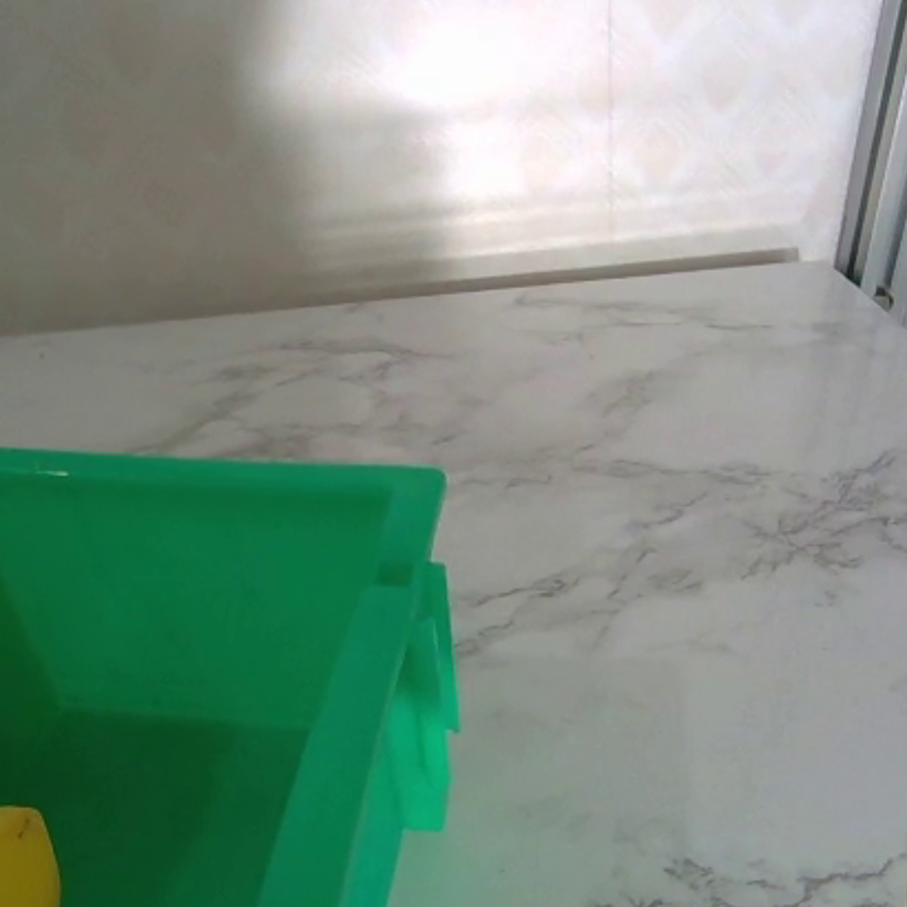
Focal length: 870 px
With 14cm more along my pointing direction, would I still be short of the green bin seen at (x=171, y=563)? Answer yes or no. Answer: No.
Would you need to slide right to line up with the green bin seen at (x=171, y=563)? Answer yes or no. Answer: No.
